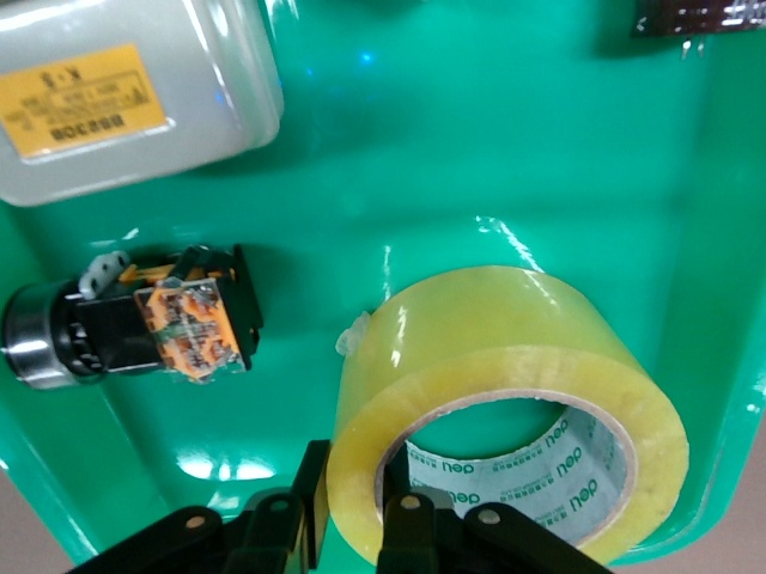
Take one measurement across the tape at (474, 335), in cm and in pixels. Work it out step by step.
True size ≈ 9.5 cm
Edges: (338, 414), (676, 414)
Apparent size = 676 − 338 = 338 px
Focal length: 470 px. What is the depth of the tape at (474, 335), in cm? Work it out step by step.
Distance from the camera = focal length × true size ÷ apparent size = 470 × 9.5 ÷ 338 = 13.2 cm
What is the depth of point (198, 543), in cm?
10.4
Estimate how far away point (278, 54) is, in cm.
12.5
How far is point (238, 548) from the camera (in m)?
0.096
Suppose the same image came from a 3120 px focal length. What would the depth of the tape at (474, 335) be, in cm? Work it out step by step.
Distance from the camera = focal length × true size ÷ apparent size = 3120 × 9.5 ÷ 338 = 87.7 cm
